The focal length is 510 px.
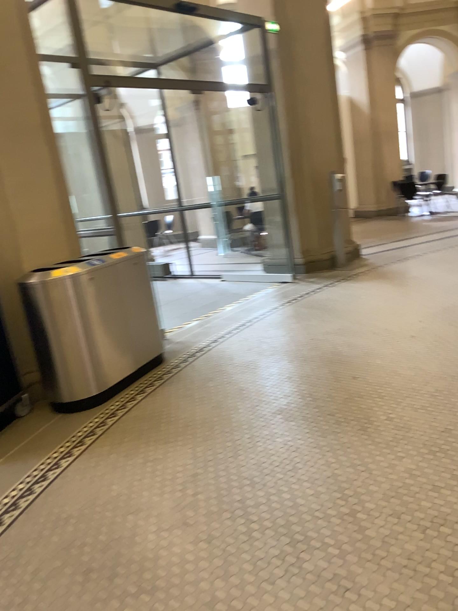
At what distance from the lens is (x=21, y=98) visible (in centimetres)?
387

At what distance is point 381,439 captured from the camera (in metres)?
2.65

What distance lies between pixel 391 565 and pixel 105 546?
46.0 inches

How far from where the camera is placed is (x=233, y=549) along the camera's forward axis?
2029 mm

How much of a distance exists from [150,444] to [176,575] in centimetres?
110

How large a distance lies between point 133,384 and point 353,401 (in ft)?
5.64

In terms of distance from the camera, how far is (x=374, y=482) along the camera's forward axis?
2.31 meters

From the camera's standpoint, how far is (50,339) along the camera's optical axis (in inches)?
138

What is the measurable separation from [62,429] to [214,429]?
3.55ft

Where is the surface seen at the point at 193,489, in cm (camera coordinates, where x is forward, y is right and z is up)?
(247, -18, -90)

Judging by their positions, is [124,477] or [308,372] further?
[308,372]

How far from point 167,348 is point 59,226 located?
143 cm

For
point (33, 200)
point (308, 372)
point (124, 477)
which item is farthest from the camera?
point (33, 200)

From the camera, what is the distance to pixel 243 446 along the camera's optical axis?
9.16ft

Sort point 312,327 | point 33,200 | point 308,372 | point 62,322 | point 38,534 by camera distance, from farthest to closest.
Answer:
1. point 312,327
2. point 33,200
3. point 308,372
4. point 62,322
5. point 38,534

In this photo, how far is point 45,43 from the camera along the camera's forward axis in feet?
13.9

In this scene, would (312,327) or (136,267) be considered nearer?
(136,267)

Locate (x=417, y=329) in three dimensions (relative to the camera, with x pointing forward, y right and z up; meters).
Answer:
(4.12, 1.53, -0.21)

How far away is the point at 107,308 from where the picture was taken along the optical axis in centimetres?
384

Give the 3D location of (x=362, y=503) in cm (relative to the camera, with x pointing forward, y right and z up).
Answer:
(218, 57, -86)

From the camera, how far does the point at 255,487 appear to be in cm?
241

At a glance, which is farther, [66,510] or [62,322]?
[62,322]

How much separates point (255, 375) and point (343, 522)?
177 centimetres
